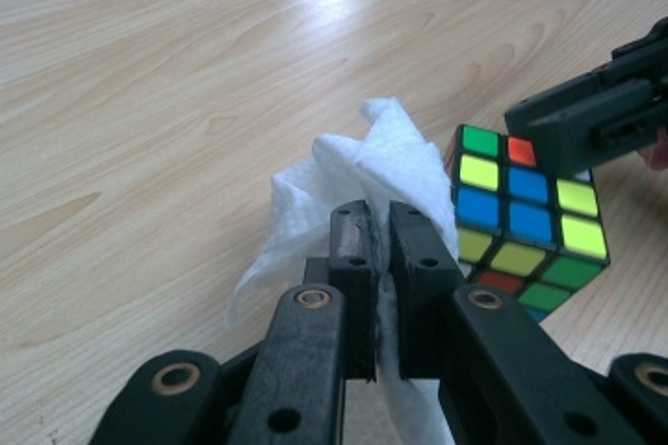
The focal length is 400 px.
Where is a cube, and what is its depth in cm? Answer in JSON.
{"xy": [524, 223], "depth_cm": 13.7}
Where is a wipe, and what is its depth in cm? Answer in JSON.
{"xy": [353, 167], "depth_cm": 11.1}
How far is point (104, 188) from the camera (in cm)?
20.0
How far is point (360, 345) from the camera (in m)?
0.08
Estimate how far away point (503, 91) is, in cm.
27.3
